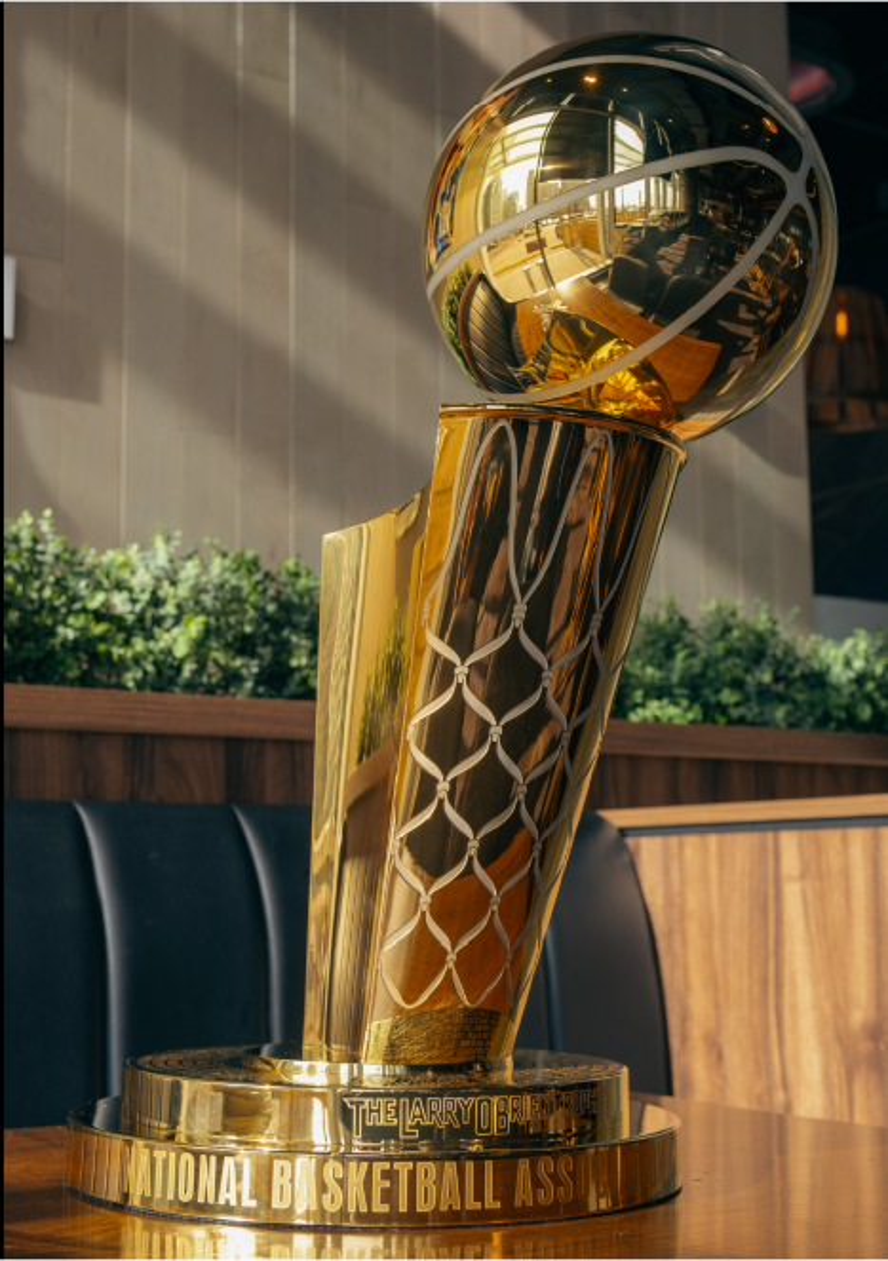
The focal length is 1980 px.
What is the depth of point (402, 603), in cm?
108.6
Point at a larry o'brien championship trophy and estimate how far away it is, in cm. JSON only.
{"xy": [502, 662], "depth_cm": 106.6}
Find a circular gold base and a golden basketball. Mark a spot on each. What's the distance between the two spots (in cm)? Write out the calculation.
Circular gold base: pixel (373, 1142), depth ≈ 100.1 cm
Golden basketball: pixel (632, 232), depth ≈ 107.4 cm
Offset in the image plane ≈ 49.4 cm
Depth offset = 107.4 - 100.1 = 7.3 cm
Straight-line distance = √(offset in the image plane² + depth offset²) = √(49.4² + 7.3²) = 49.9 cm
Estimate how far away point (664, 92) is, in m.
1.10
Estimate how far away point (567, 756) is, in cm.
109.5
